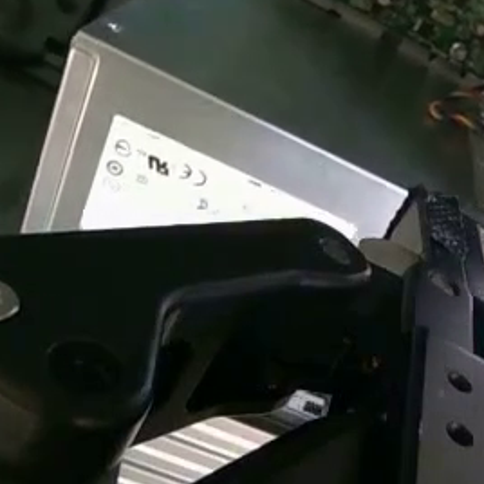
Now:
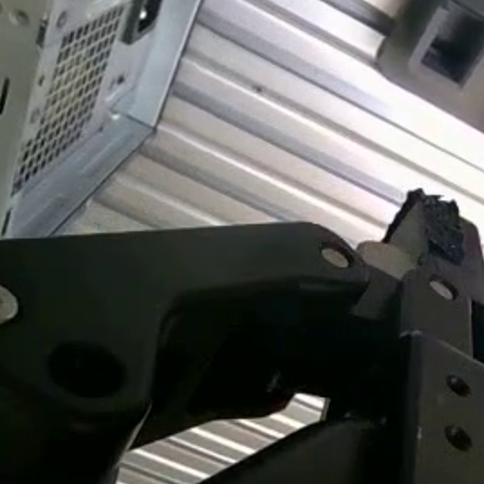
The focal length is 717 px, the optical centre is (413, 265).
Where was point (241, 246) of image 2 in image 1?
on the gripper
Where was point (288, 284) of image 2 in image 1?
on the gripper
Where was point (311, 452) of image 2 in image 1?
on the gripper
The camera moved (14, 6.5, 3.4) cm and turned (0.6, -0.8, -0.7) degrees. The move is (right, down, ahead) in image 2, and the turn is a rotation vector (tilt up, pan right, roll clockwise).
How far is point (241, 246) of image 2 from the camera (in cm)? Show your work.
Same point in image 1: it moves with the camera, so can't triangulate
Depth ~ 9.9 cm
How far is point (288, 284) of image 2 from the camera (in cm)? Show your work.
Same point in image 1: it moves with the camera, so can't triangulate
Depth ~ 9.8 cm
